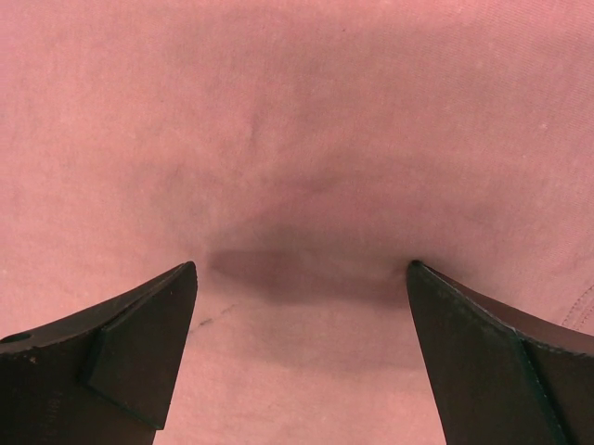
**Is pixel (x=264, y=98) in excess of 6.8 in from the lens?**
No.

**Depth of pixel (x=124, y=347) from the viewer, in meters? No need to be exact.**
0.09 m.

